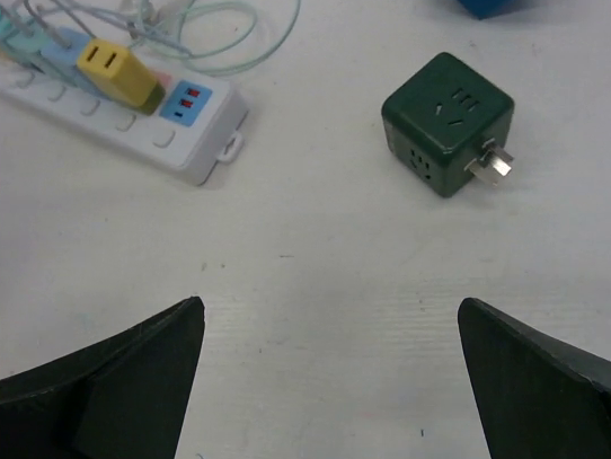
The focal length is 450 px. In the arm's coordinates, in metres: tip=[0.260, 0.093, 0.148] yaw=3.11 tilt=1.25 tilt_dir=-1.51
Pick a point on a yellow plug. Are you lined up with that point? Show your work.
Yellow plug: pixel (113, 68)
Where the gripper would land if it went straight down: (388, 360)
Gap right in the picture ≈ -0.166 m
Gap up in the picture ≈ 0.186 m
Picture right, in the arm's axes = (cos(yaw), sin(yaw)) = (cos(3.11), sin(3.11)) = (-1.000, 0.032)
Picture up, in the arm's axes = (-sin(yaw), cos(yaw)) = (-0.032, -1.000)
Move = gap right × picture right + gap up × picture up = -0.166 × (-1.000, 0.032) + 0.186 × (-0.032, -1.000) = (0.160, -0.191) m
Target = tip + move = (0.260, 0.093) + (0.160, -0.191) = (0.420, -0.098) m
Length of the move = √(0.160² + (-0.191)²) = 0.249 m
Lined up (within 0.02 m)? 0.249 ≥ 0.02, so no
